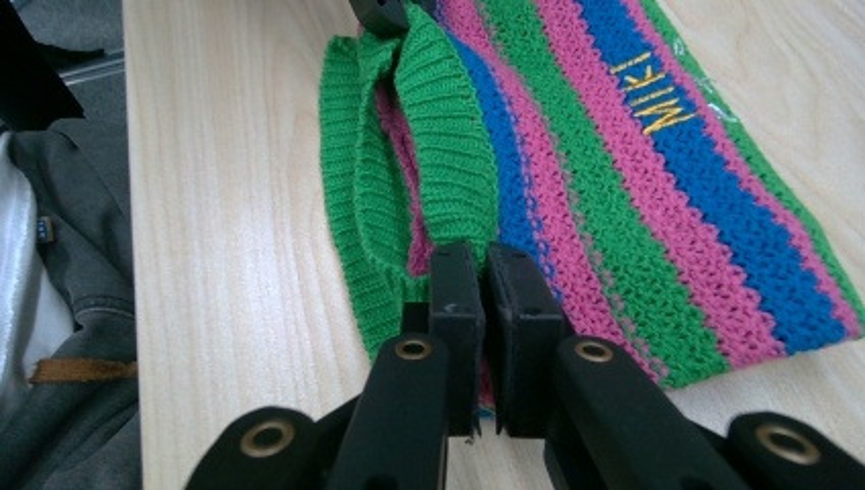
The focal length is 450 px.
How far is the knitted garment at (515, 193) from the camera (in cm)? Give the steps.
Physical size ≈ 13.5 cm
Opposite edges: (325, 193), (790, 193)
Size in the image = 790 - 325 = 465 px
Distance from the camera = focal length · physical size / size in the image = 450 · 13.5 / 465 = 13.1 cm
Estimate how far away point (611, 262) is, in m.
0.103
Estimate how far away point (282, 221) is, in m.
0.155
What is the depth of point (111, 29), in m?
1.119
